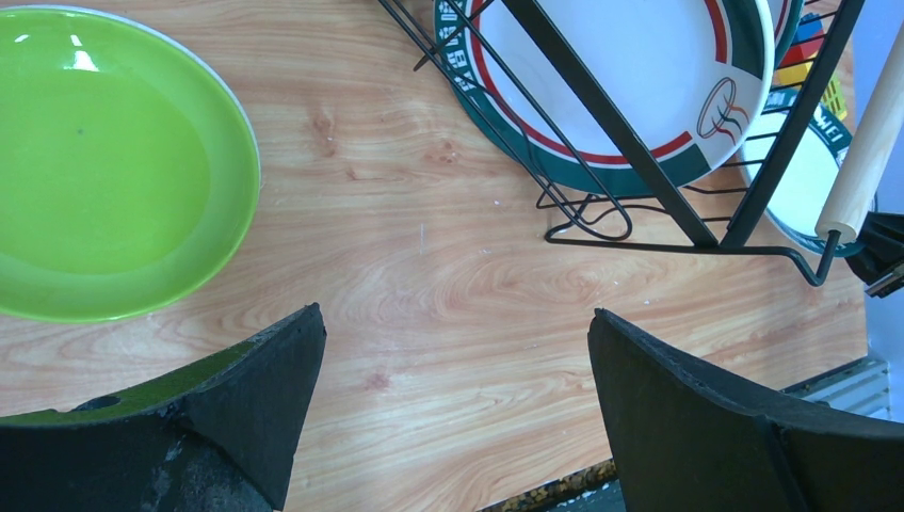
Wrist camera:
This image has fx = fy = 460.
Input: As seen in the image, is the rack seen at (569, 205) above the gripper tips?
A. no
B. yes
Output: B. yes
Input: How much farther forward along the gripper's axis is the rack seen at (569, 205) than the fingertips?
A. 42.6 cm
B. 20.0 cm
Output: B. 20.0 cm
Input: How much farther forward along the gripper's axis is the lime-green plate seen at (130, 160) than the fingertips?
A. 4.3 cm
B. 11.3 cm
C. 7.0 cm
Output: B. 11.3 cm
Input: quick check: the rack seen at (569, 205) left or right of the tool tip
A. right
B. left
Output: A. right
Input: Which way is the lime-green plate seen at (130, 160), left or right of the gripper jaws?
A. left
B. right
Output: A. left
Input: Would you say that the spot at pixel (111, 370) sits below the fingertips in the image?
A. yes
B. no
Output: A. yes
